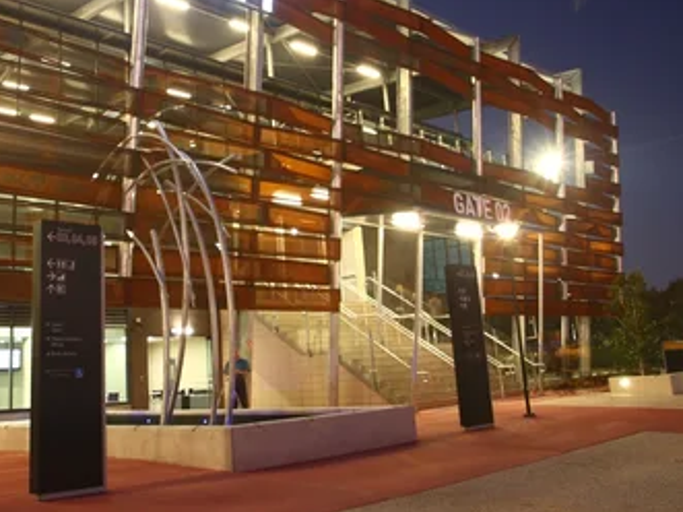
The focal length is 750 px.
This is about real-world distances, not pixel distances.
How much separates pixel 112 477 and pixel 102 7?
15263 millimetres

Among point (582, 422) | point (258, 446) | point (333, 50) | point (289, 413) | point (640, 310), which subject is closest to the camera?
point (258, 446)

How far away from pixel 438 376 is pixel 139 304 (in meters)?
9.79

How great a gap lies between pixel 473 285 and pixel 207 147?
25.3 feet

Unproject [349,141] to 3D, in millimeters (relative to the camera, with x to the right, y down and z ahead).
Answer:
(166, -3603, 23120)

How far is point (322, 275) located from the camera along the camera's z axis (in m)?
21.8

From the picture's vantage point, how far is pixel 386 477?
1084 centimetres

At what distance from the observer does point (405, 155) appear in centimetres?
2630

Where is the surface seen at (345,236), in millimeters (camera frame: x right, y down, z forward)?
(30, -868, 29393)

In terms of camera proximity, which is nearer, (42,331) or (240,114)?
(42,331)

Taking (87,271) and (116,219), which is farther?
(116,219)

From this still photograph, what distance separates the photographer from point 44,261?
939cm

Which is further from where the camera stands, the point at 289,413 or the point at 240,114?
the point at 240,114

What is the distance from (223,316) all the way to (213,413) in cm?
1002

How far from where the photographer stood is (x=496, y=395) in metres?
25.4

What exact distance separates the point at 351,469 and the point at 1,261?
849 centimetres

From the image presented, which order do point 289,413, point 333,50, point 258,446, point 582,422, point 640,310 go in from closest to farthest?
point 258,446
point 289,413
point 582,422
point 333,50
point 640,310

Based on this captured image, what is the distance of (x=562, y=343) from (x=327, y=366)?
14.1 m

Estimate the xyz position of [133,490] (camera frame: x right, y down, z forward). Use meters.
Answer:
(-2.81, 3.06, 10.10)

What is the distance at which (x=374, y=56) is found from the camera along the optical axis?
25.4 meters

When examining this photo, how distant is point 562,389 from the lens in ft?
91.8

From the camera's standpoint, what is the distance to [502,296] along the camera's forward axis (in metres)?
28.5

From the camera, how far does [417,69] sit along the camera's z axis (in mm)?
26427
